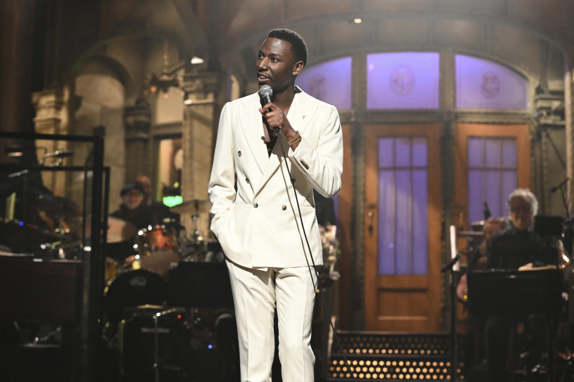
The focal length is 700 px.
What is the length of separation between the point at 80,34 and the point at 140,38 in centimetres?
89

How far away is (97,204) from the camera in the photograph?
367cm

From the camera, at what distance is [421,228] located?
8516mm

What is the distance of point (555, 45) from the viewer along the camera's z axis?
756cm

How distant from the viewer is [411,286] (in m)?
8.40

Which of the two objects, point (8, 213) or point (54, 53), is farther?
point (54, 53)

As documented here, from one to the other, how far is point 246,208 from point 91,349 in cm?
178

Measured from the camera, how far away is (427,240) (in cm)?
847

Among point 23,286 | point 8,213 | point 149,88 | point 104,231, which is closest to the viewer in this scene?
point 23,286

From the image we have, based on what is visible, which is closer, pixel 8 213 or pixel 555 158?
pixel 8 213

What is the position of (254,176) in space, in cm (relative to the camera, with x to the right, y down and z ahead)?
(-11, -5, 228)

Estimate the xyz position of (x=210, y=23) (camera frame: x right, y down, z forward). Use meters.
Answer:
(-0.86, -1.88, 7.84)

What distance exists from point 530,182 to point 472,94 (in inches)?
49.9

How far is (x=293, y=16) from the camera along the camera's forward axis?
762 cm

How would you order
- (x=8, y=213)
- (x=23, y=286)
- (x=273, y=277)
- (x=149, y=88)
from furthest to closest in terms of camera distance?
1. (x=149, y=88)
2. (x=8, y=213)
3. (x=23, y=286)
4. (x=273, y=277)

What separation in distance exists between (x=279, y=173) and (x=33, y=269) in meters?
2.16

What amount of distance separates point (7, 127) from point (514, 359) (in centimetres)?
585

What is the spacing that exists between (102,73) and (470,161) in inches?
187

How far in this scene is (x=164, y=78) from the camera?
299 inches

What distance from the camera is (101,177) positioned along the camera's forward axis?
3.74 m

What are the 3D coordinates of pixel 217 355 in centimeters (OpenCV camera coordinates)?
(-59, 139, 594)

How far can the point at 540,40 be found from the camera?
8.52 m

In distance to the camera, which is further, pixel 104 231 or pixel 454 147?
pixel 454 147
